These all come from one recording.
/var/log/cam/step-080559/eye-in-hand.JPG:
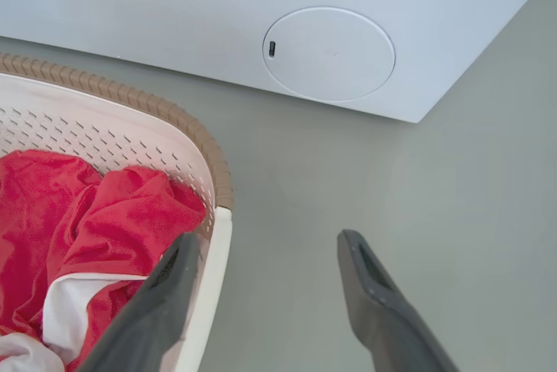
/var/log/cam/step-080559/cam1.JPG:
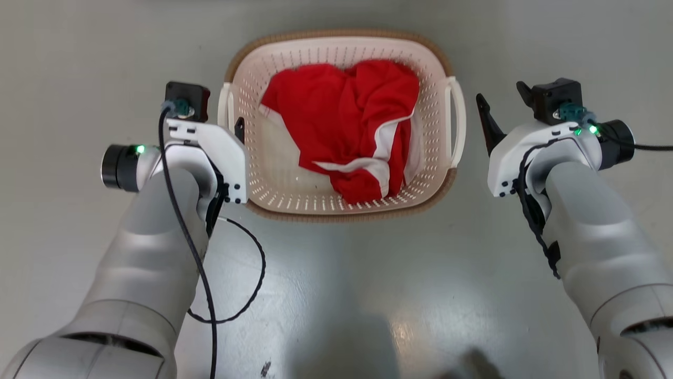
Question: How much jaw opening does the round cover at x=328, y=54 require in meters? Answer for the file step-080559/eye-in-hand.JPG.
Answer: 0.11 m

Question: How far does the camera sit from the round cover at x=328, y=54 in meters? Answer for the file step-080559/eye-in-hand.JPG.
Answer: 0.28 m

